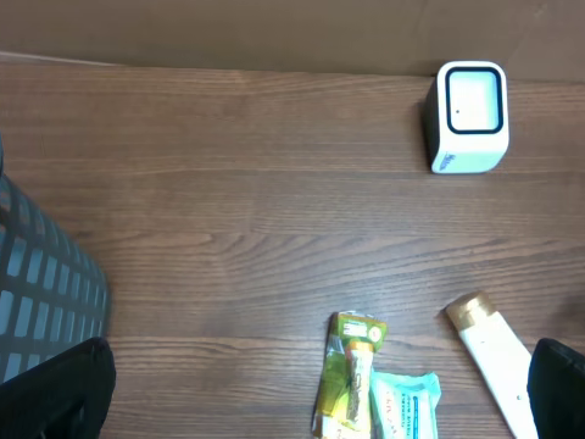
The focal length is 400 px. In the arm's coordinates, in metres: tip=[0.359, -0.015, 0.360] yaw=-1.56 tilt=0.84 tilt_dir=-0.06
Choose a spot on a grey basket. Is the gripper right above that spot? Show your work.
Grey basket: at (16, 296)
Going straight down, the gripper lands at: (288, 375)
Error right in the image ≈ -0.183 m
Error up in the image ≈ 0.044 m
Image right, in the arm's axes = (cos(yaw), sin(yaw)) = (cos(-1.56), sin(-1.56)) = (0.011, -1.000)
Image up, in the arm's axes = (-sin(yaw), cos(yaw)) = (1.000, 0.011)
Move = error right × image right + error up × image up = -0.183 × (0.011, -1.000) + 0.044 × (1.000, 0.011) = (0.042, 0.183) m
Goal = tip + move = (0.359, -0.015) + (0.042, 0.183) = (0.401, 0.168) m
Length of the move = √(0.042² + 0.183²) = 0.188 m
Lined up (within 0.02 m)? 0.188 ≥ 0.02, so no
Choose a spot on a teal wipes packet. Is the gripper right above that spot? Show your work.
Teal wipes packet: at (404, 395)
Going straight down, the gripper lands at: (288, 375)
Error right in the image ≈ 0.119 m
Error up in the image ≈ -0.019 m
Image right, in the arm's axes = (cos(yaw), sin(yaw)) = (cos(-1.56), sin(-1.56)) = (0.011, -1.000)
Image up, in the arm's axes = (-sin(yaw), cos(yaw)) = (1.000, 0.011)
Move = error right × image right + error up × image up = 0.119 × (0.011, -1.000) + (-0.019) × (1.000, 0.011) = (-0.018, -0.119) m
Goal = tip + move = (0.359, -0.015) + (-0.018, -0.119) = (0.341, -0.134) m
Length of the move = √((-0.018)² + (-0.119)²) = 0.120 m
Lined up (within 0.02 m)? 0.120 ≥ 0.02, so no
